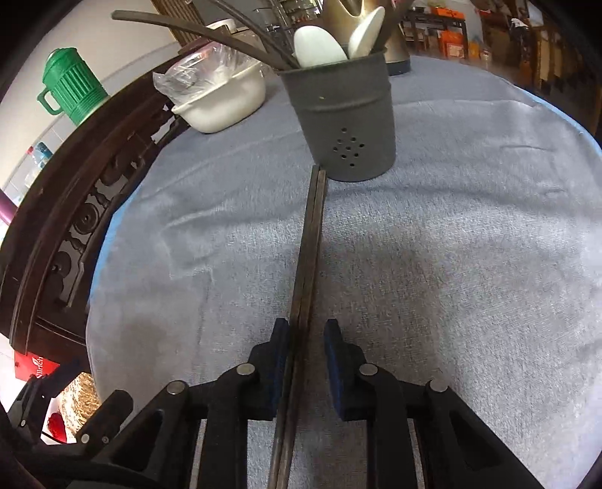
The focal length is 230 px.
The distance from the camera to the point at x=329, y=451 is 8cm.
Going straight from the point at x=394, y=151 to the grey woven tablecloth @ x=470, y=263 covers 10cm.
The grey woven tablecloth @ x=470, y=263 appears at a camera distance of 10cm.
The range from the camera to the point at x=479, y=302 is 9cm.
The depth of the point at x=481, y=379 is 8cm.
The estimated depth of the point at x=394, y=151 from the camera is 16cm.
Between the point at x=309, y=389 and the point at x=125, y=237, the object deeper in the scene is the point at x=125, y=237.
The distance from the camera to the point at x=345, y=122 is 12cm.
